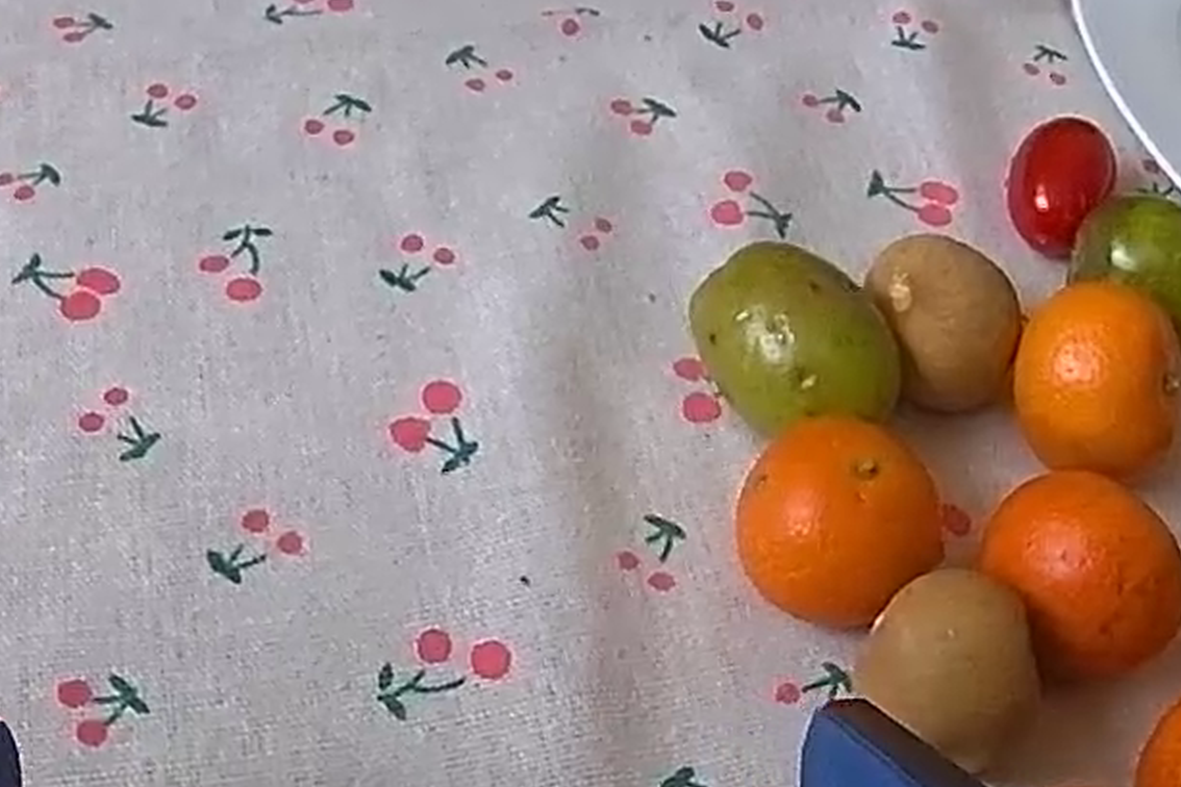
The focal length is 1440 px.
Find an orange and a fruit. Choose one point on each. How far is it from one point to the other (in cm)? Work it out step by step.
Orange: at (839, 512), depth ≈ 18.7 cm
Fruit: at (785, 339), depth ≈ 20.9 cm
Offset across the image ≈ 2.4 cm
Depth offset = 20.9 - 18.7 = 2.2 cm
Total distance = sqrt(offset across the image^2 + depth offset^2) = sqrt(2.4^2 + 2.2^2) = 3.3 cm
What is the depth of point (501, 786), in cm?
18.3
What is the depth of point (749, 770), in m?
0.186
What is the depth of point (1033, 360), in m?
0.209
